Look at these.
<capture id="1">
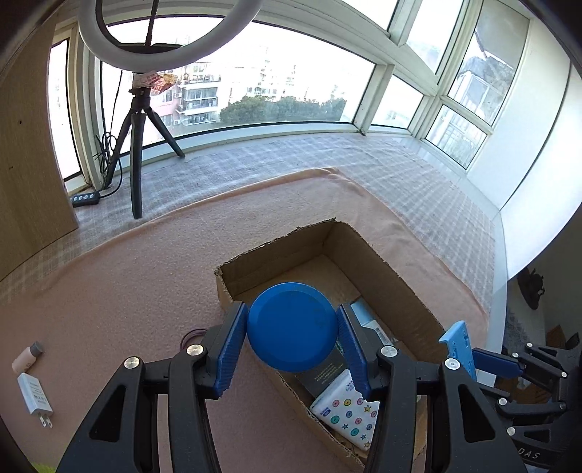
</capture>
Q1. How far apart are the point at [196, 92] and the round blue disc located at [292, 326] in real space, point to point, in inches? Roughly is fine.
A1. 20

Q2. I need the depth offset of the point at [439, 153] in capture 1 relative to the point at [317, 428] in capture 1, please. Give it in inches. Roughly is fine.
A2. 40

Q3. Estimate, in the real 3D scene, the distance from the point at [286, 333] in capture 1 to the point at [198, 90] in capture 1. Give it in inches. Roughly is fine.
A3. 20

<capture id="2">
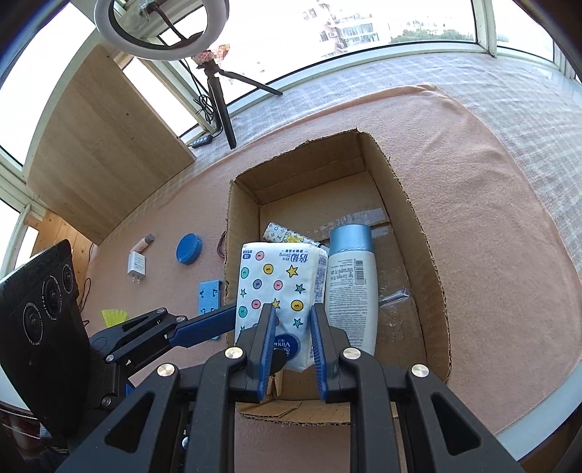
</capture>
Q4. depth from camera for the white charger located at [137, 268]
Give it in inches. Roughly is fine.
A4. 14

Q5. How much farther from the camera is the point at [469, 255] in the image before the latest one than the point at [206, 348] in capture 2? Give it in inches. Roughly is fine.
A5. 8

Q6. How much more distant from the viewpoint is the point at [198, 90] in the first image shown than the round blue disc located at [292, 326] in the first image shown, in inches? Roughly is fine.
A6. 10

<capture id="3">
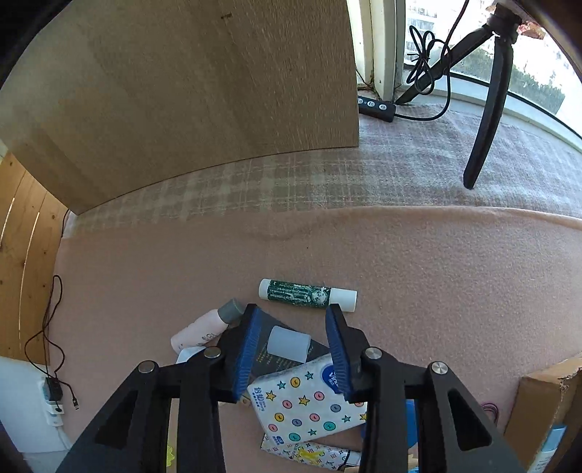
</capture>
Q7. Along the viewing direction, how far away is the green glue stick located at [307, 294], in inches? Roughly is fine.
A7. 6

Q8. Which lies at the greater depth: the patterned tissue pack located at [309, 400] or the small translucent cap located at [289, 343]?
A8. small translucent cap

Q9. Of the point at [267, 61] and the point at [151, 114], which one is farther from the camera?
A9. point at [151, 114]

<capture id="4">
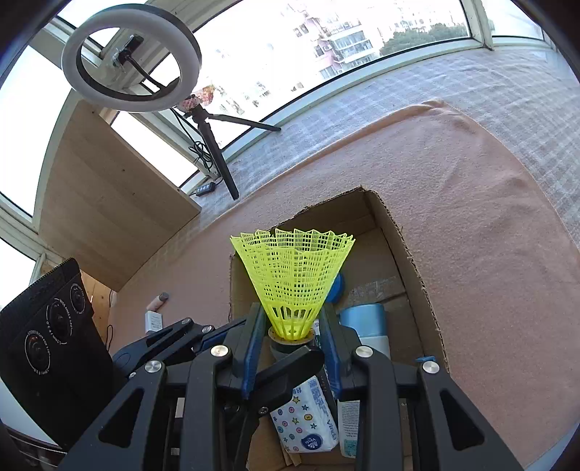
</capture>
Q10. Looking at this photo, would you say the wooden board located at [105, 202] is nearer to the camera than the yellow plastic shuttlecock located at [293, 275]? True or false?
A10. false

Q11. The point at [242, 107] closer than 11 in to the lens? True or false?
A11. false

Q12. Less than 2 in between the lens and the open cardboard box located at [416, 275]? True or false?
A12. false

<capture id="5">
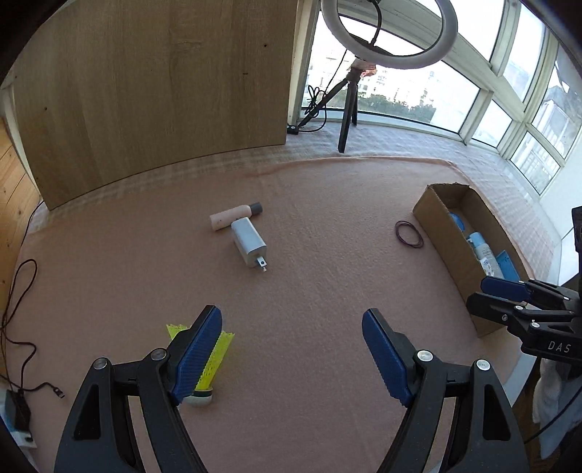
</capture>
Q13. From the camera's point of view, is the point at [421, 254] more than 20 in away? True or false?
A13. false

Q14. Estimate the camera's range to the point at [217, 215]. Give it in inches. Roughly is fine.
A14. 11

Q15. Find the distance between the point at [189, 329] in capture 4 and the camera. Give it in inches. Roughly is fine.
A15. 5

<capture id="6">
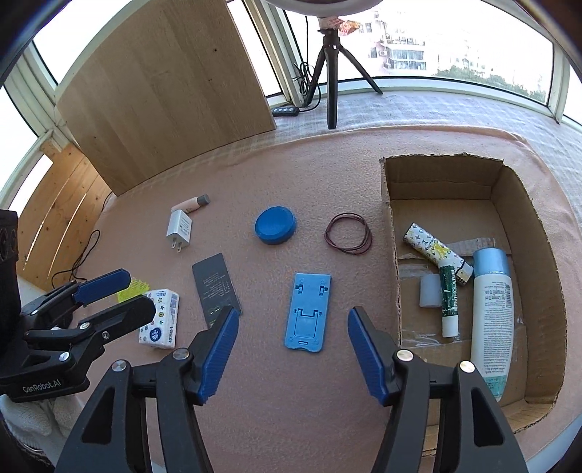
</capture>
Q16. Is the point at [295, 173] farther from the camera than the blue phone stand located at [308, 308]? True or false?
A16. true

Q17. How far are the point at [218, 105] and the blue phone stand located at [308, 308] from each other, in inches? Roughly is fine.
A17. 16

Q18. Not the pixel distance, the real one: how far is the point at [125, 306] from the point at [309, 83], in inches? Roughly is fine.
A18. 19

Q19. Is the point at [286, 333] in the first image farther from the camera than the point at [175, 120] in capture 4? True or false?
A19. false

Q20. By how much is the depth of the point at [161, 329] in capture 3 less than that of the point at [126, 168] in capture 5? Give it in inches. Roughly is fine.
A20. 5

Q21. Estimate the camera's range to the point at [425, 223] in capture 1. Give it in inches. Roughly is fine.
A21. 18

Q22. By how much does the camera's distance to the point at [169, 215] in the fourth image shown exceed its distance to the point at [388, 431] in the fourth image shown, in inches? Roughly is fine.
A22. 17

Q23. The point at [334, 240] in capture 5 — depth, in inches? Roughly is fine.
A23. 12

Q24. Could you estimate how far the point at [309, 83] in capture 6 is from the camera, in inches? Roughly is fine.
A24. 14

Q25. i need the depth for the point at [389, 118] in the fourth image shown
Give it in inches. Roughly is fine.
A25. 11

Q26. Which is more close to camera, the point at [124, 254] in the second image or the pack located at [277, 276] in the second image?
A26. pack located at [277, 276] in the second image

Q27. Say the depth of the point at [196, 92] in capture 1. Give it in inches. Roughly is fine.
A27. 14

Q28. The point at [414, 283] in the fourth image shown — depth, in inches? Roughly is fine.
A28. 6

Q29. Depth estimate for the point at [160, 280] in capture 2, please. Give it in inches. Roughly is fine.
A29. 14

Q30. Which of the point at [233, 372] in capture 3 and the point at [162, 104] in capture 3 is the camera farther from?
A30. point at [162, 104] in capture 3

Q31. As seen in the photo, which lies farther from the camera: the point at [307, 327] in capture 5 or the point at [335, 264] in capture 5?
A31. point at [335, 264] in capture 5

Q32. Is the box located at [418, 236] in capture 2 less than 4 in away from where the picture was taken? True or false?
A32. false

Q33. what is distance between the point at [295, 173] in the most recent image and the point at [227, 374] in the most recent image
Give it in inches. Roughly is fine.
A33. 11

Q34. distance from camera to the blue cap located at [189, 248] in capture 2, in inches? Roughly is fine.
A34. 13

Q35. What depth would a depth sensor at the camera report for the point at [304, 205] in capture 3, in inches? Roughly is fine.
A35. 7

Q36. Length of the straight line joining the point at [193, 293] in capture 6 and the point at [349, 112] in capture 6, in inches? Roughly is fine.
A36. 17

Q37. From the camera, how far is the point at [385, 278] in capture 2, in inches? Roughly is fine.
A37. 8

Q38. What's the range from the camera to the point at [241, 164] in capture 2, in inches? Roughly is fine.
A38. 14

